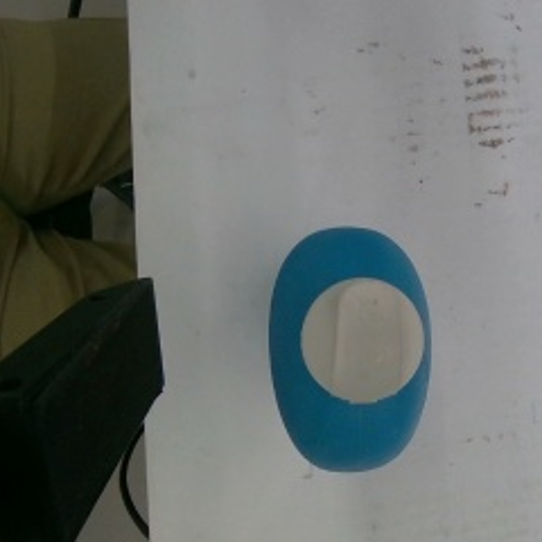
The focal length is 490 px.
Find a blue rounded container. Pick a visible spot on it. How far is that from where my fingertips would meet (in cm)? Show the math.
Where the fingertips would meet: at (370, 299), depth ≈ 11.2 cm
Blue rounded container: at (351, 434), depth ≈ 15.1 cm
Forward = object depth − fingertip depth = 15.1 − 11.2 = 3.9 cm
Right of the fingertips ≈ -0.3 cm
Down from the fingertips ≈ 4.4 cm
Distance = √(forward² + right² + down²) = √(3.9² + (-0.3)² + 4.4²) = 5.9 cm
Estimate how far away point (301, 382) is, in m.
0.147
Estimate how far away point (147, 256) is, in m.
0.316
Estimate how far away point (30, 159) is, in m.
0.451
